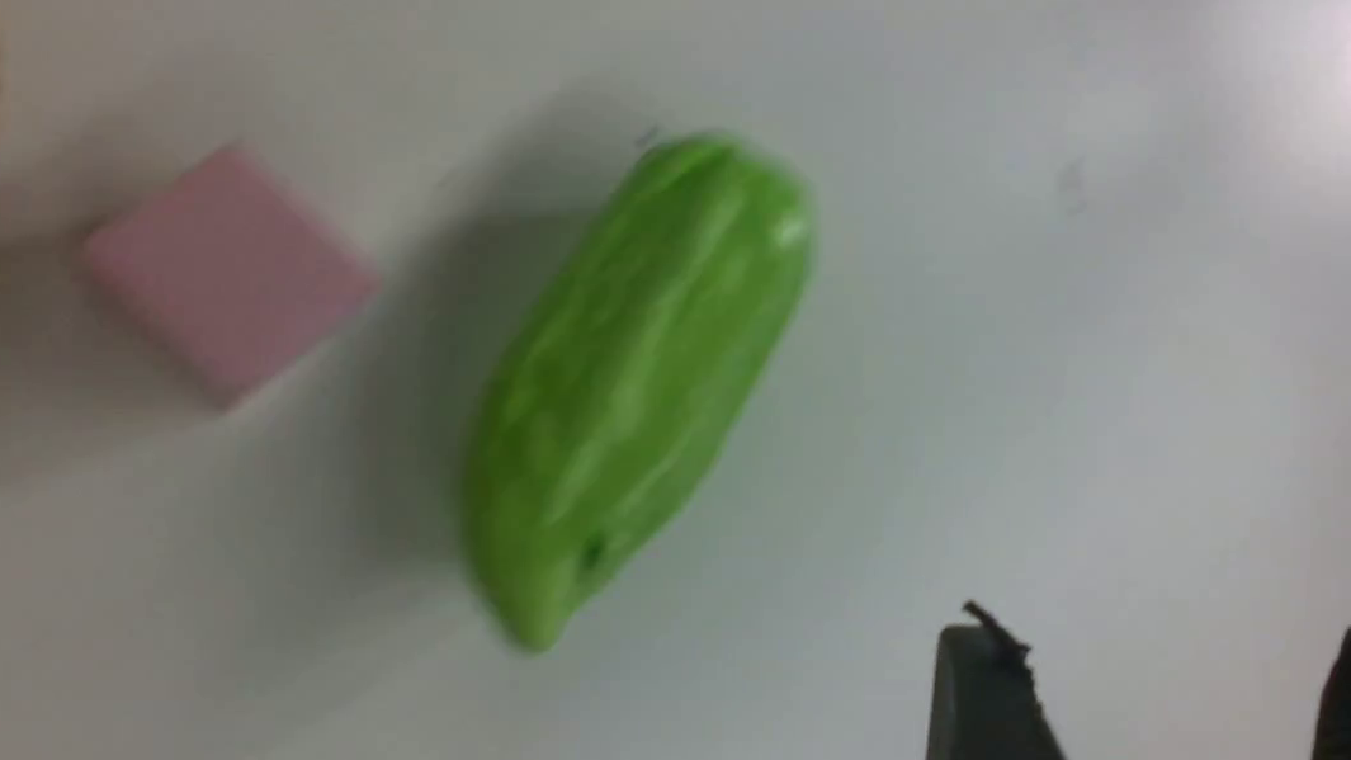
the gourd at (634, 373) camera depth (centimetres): 22.0
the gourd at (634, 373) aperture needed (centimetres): 4.7
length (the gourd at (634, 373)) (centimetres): 11.1
